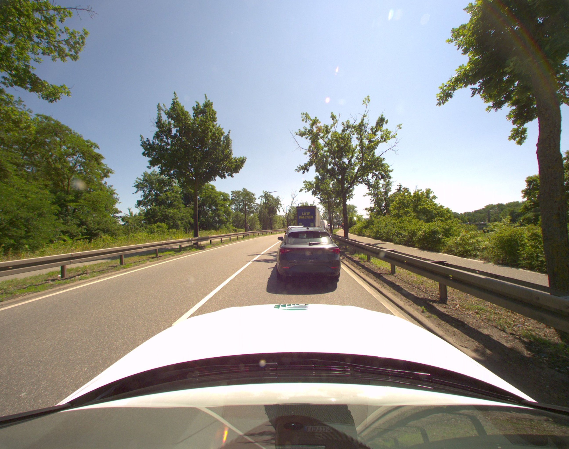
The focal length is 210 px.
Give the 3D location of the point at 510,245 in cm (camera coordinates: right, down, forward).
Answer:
(671, 66, 645)

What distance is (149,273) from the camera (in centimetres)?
687

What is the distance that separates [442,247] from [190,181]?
48.2 feet

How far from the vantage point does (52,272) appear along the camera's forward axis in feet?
21.9

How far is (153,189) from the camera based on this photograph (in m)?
30.6

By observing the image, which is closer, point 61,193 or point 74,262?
point 74,262

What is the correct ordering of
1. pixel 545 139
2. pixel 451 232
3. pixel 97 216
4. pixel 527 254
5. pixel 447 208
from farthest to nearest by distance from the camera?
pixel 97 216 → pixel 447 208 → pixel 451 232 → pixel 527 254 → pixel 545 139

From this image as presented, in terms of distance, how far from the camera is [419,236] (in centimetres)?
1076

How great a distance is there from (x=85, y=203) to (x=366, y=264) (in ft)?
82.3

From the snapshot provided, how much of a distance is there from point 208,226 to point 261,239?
22233 mm

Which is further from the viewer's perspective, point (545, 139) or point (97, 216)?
point (97, 216)

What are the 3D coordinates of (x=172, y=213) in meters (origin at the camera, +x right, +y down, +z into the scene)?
(-16.49, -1.41, 30.36)

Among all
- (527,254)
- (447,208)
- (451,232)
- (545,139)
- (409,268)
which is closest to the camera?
(545,139)

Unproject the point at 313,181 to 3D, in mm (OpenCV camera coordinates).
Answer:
(3246, -5358, 27616)

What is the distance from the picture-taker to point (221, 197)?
154ft

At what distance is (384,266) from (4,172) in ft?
73.2

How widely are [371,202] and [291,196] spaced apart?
2842 cm

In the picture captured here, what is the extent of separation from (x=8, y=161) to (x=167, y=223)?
16.9m

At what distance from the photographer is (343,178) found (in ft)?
51.2

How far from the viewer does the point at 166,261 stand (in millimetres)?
9191

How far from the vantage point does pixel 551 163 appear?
2765 mm

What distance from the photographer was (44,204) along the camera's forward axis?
1270 cm
